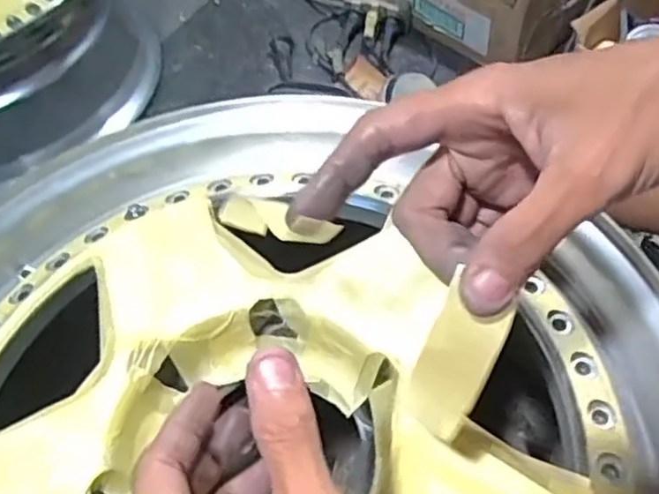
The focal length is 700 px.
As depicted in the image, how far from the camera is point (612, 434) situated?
0.358m

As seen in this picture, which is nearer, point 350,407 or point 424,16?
point 350,407

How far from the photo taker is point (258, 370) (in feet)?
0.808

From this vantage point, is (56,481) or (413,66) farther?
(413,66)

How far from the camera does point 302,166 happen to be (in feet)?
1.630

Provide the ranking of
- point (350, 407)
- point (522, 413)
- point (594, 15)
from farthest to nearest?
point (594, 15), point (522, 413), point (350, 407)

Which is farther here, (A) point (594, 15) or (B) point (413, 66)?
(B) point (413, 66)

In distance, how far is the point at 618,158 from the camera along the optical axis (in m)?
0.237

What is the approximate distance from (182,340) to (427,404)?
0.171 m

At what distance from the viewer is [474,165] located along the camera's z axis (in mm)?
283

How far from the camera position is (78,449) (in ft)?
1.175

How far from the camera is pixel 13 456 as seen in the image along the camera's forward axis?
1.180ft

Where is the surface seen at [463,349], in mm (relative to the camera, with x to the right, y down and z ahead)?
(52, 40, 270)

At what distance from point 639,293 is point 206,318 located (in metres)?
0.246

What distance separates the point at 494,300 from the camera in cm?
24.8

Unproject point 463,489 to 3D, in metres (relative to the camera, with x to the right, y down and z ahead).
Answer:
(0.064, 0.116, 0.332)

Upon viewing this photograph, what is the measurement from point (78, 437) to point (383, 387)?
0.161 metres

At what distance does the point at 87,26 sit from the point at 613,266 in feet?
2.542

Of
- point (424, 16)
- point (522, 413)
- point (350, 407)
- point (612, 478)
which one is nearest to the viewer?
point (612, 478)

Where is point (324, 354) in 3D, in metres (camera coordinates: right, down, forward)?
(-0.003, 0.063, 0.410)

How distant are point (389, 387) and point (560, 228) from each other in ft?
0.578

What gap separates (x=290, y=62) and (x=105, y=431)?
77.2 centimetres

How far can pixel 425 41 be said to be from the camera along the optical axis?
107.4 cm
